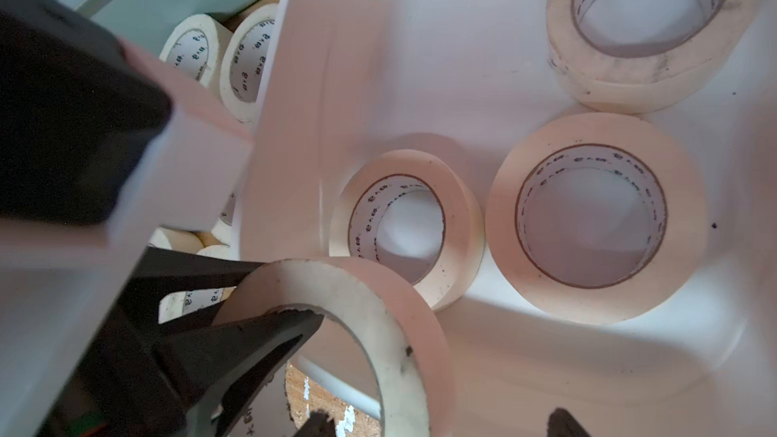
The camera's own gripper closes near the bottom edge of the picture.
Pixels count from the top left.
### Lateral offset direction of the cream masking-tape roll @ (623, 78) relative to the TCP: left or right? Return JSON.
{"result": "right"}

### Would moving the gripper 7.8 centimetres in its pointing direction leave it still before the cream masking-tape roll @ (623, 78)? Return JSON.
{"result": true}

